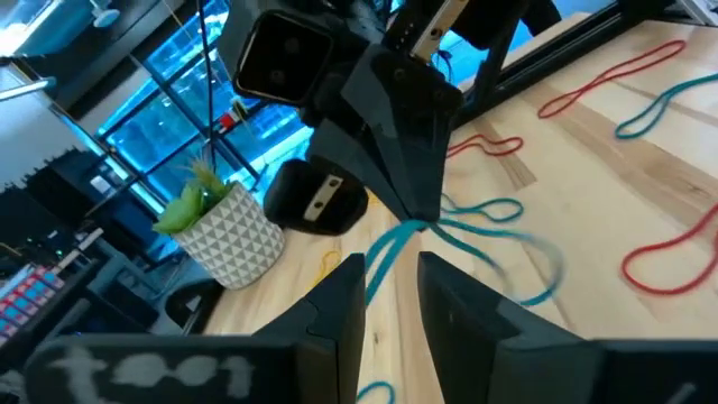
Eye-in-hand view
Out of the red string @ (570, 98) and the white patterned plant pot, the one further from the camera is the white patterned plant pot.
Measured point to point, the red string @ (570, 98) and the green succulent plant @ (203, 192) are 20.2 in apart.
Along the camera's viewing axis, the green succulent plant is 21.2 in out.
